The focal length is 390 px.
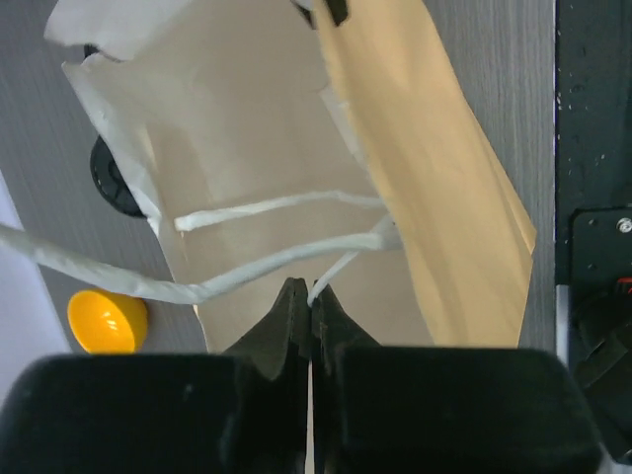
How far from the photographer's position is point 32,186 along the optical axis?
1.783 ft

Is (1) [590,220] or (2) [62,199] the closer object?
(1) [590,220]

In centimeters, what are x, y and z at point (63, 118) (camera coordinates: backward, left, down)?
(-48.3, 31.9, -15.2)

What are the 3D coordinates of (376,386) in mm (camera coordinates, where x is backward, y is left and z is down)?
(-33, -5, 12)

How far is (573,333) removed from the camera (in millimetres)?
355

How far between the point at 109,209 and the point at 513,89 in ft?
1.581

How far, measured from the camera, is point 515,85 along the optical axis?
31.1cm

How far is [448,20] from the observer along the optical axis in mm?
312

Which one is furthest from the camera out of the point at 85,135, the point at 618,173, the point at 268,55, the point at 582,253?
the point at 85,135

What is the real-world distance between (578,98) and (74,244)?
618 millimetres

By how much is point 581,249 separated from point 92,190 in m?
0.557

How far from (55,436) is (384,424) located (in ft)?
0.084

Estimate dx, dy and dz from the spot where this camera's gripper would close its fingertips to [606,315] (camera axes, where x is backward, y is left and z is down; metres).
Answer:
(-0.148, -0.228, 0.041)

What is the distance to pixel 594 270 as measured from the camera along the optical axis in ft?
1.093

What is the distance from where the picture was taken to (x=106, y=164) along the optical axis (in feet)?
1.141

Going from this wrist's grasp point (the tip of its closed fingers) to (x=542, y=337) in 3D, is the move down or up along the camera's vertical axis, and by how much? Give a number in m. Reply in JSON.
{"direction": "down", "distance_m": 0.076}

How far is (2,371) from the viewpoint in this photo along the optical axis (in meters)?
0.589

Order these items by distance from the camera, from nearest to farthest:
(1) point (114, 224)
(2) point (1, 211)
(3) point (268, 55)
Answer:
(3) point (268, 55), (1) point (114, 224), (2) point (1, 211)

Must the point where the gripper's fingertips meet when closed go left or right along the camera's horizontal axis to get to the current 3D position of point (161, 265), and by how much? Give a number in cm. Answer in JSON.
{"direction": "left", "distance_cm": 20.0}

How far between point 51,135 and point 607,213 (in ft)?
2.048

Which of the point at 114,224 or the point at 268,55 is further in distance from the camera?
the point at 114,224

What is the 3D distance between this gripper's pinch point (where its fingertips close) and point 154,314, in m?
0.461

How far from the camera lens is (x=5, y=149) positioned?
0.537 m

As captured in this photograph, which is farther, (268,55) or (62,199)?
(62,199)

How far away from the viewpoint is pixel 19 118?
510 mm

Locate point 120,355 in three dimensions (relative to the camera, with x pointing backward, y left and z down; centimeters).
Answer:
(-3.4, 1.7, 1.0)

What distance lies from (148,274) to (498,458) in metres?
0.547
